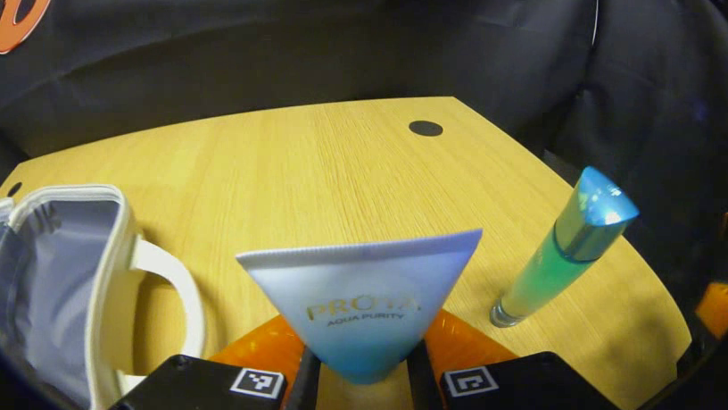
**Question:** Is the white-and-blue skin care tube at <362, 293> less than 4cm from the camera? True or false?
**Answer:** False.

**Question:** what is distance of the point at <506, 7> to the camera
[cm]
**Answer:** ~34.7cm.

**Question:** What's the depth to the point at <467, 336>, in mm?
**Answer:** ~103mm.

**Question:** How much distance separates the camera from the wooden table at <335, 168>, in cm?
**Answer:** ~30.5cm.

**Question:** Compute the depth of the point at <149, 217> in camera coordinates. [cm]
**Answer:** ~23.4cm.

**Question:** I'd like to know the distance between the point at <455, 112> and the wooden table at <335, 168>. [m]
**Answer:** ~0.260m.

